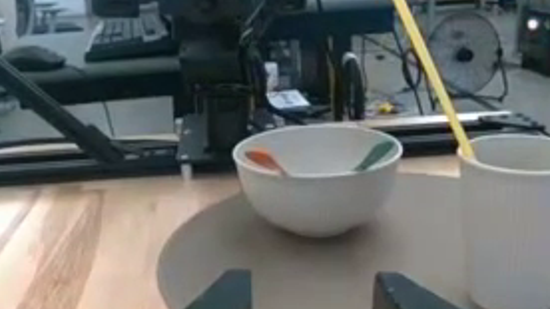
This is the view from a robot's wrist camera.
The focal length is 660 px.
### Is the 0.07m finger gap wide enough to fit the white bowl near x=323, y=200? True or false?
false

### The cup is fixed in place; which horizontal direction should the white bowl near x=323, y=200 be shifted to reach it?
right

